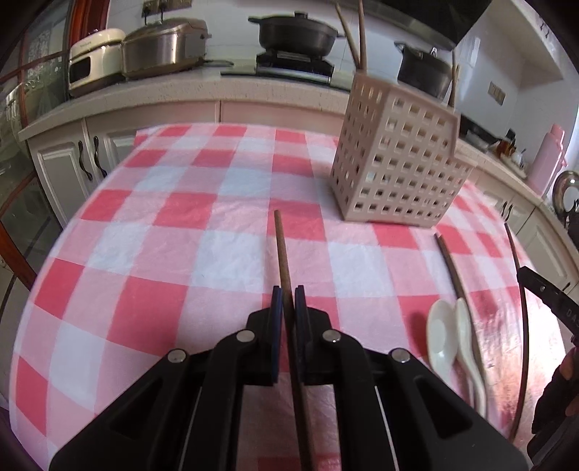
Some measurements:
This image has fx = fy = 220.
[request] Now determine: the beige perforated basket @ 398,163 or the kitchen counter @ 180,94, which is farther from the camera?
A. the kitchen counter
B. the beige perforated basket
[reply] A
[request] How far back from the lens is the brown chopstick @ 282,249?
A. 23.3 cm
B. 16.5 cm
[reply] B
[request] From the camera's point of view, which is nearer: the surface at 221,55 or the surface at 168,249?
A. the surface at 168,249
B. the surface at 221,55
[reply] A
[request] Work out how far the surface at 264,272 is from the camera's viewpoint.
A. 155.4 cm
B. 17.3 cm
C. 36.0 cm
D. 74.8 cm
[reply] B
